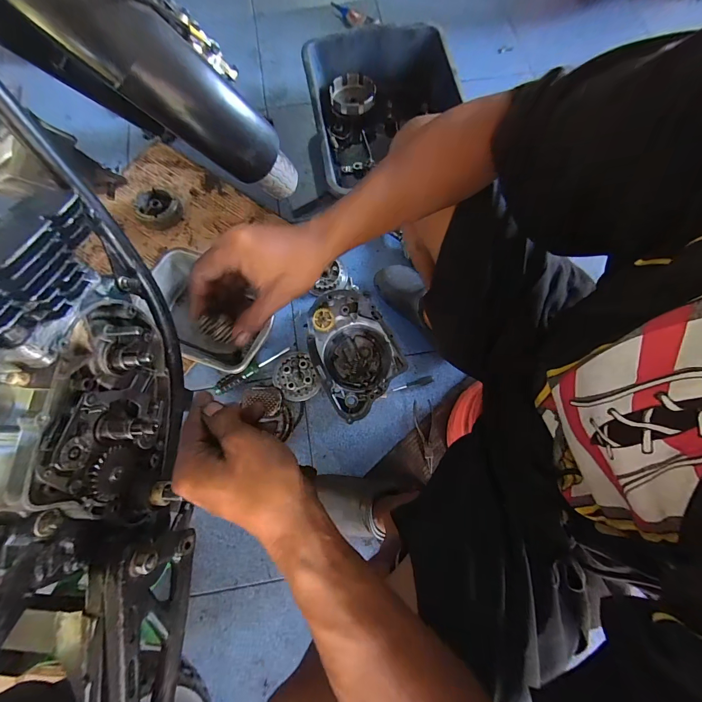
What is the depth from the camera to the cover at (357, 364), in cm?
72.2
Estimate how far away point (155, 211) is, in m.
0.831
